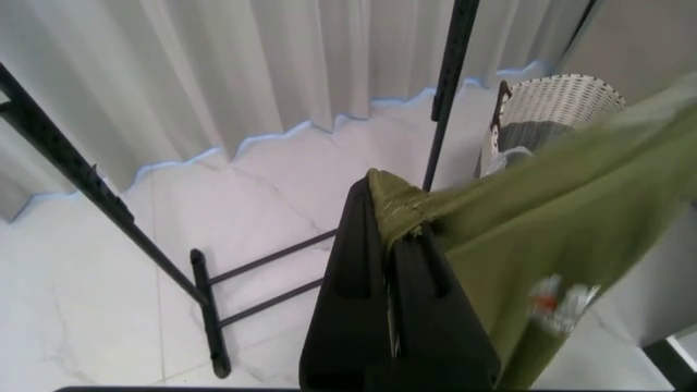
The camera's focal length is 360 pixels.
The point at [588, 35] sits 54in from the camera.
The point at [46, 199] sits 51in from the camera.
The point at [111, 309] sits 41in from the camera.
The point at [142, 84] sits 44in from the camera.
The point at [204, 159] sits 55in from the camera.
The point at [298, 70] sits 52in from the camera.
